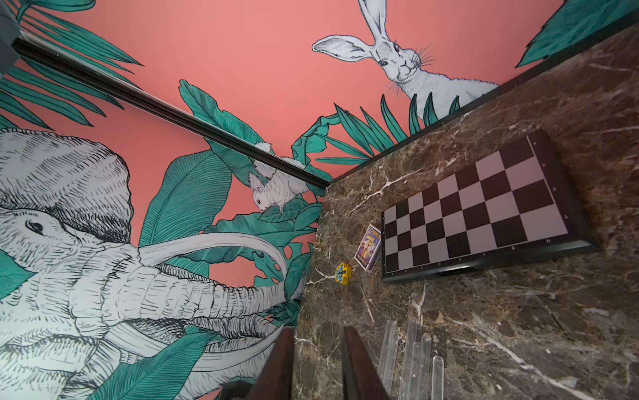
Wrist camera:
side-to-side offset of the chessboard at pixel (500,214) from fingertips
9.3 in right.
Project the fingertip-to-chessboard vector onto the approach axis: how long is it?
About 7.6 in.
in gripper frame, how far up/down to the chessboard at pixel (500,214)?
2.0 in down.
